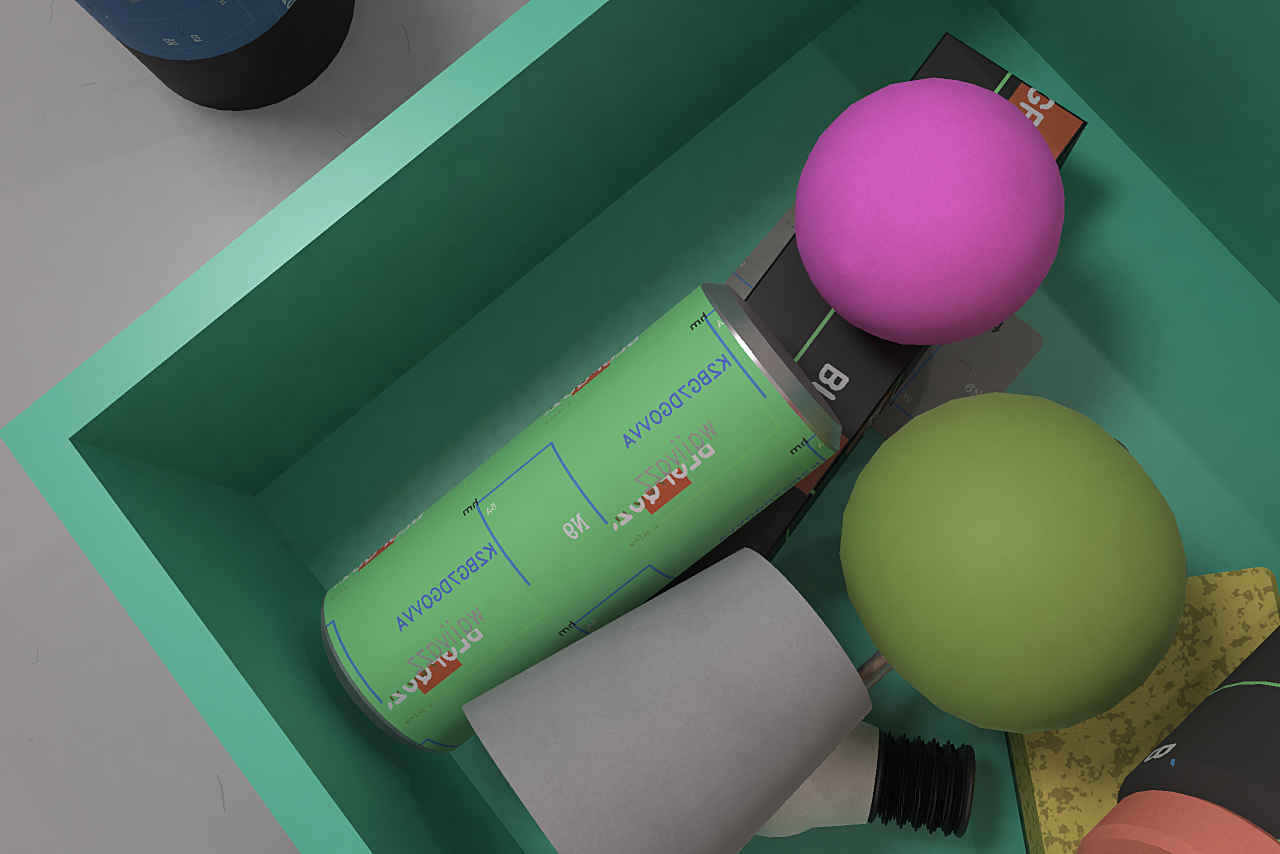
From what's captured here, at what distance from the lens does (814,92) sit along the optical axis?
0.438 metres

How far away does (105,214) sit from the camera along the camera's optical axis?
0.458m

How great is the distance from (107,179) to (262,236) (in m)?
0.167

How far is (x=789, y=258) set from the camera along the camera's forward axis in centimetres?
38.9

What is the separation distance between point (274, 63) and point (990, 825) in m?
0.315

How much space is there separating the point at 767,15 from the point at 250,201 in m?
0.178

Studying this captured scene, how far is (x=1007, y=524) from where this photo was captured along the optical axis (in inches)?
11.62

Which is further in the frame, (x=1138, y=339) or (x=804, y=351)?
(x=1138, y=339)

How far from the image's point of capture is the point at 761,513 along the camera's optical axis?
0.378 meters

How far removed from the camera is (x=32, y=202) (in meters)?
0.461

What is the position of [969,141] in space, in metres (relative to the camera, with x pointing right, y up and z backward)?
(0.076, 0.066, -0.323)

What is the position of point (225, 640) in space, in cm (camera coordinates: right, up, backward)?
(-9.3, -4.8, -31.4)

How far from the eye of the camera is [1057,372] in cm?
41.7

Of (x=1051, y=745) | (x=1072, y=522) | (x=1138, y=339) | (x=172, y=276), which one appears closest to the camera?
(x=1072, y=522)

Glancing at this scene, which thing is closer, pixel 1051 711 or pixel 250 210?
pixel 1051 711

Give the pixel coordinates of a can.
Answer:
(577, 517)

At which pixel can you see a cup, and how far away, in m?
(676, 717), 0.306 m

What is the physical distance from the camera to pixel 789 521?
1.238 feet

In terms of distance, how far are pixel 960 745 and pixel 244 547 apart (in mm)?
210
